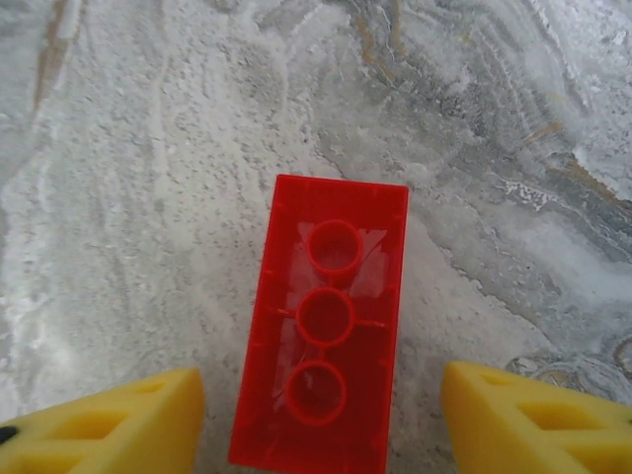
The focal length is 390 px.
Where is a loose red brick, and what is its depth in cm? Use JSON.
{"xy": [326, 326], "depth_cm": 8.8}
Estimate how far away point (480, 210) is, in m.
0.110
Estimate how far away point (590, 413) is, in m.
0.065
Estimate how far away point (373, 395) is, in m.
0.084
